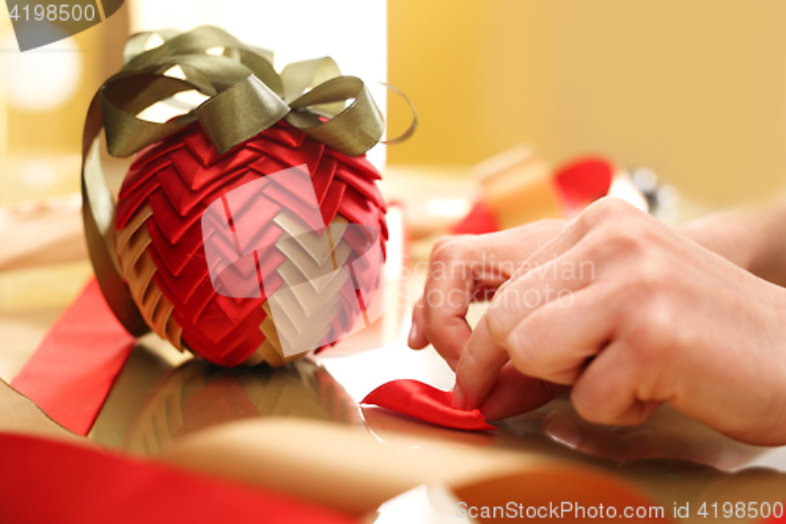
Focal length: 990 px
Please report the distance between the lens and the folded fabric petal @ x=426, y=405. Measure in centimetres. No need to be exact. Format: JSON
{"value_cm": 31}
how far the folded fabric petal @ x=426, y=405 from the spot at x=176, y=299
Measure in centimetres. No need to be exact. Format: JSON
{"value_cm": 9}
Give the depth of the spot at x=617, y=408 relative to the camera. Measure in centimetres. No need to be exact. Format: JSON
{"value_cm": 27}
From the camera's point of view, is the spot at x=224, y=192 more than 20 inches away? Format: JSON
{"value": false}
